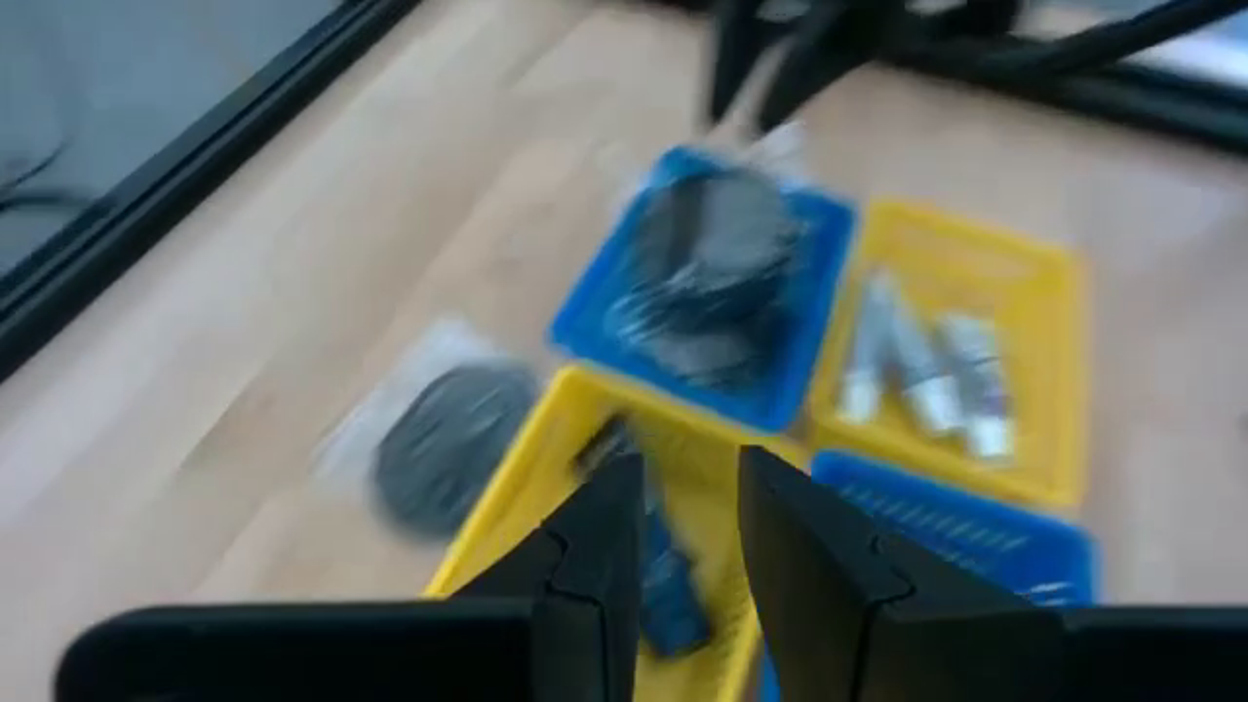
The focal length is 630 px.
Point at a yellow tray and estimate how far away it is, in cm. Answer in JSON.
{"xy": [972, 270], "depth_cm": 35.1}
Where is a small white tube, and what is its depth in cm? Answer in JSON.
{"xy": [968, 332], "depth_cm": 35.1}
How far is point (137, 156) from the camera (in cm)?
160.1
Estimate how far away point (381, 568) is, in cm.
28.1
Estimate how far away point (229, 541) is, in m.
0.284
